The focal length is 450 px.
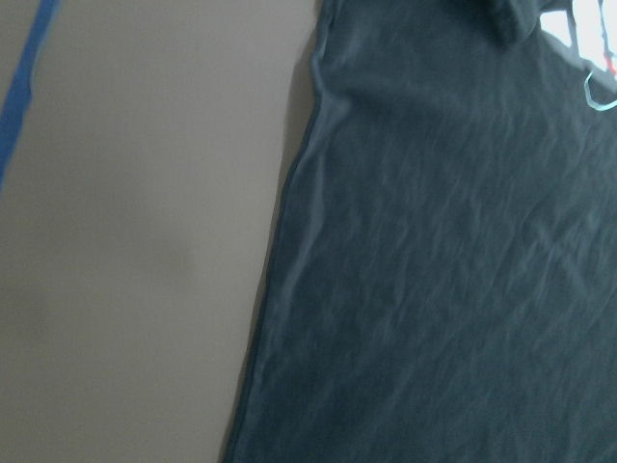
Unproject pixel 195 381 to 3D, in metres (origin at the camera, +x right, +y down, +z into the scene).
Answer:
(-0.059, 0.077, 0.234)

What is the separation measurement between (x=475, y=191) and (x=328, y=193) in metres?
0.12

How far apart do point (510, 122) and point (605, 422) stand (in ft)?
0.88

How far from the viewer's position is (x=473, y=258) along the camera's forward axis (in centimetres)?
32.3

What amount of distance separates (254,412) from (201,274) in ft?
0.27

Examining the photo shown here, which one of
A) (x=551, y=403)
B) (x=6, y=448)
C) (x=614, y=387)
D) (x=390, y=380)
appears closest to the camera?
(x=6, y=448)

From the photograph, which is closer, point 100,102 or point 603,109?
point 100,102

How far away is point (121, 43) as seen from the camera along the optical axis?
0.733 ft

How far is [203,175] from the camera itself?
0.786 ft

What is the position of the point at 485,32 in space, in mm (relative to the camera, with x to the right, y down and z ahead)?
(132, -151, 334)

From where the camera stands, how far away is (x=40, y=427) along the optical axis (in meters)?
0.20

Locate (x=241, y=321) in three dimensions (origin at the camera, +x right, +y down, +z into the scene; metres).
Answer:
(-0.037, 0.048, 0.246)

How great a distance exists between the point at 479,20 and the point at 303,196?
0.659 feet

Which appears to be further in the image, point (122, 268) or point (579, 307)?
point (579, 307)

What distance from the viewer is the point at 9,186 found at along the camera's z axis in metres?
0.20

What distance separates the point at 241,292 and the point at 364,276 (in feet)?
0.26

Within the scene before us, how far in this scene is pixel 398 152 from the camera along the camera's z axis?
29.5 centimetres

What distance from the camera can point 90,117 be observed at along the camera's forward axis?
8.49 inches

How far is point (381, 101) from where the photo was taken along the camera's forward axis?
0.29 metres

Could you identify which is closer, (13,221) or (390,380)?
(13,221)

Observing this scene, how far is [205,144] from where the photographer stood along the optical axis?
0.788 ft

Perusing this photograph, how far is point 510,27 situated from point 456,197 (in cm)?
13.5

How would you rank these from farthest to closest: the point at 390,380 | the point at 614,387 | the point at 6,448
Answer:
the point at 614,387 > the point at 390,380 > the point at 6,448
